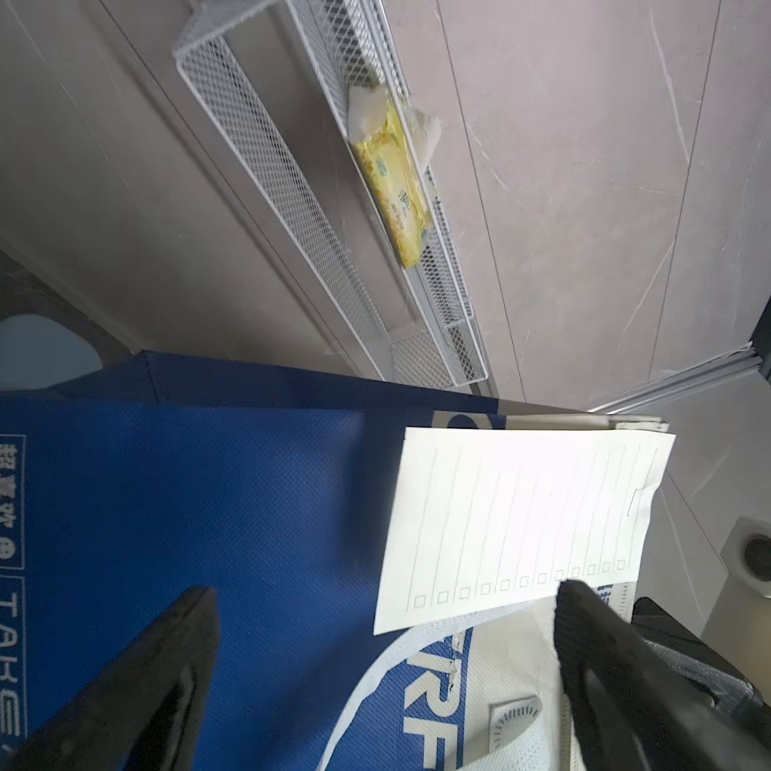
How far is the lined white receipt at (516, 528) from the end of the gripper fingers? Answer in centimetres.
I estimate 9.1 centimetres.
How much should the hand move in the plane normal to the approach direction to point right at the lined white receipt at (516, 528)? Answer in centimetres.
Move 5.2 centimetres right and 4.1 centimetres down.
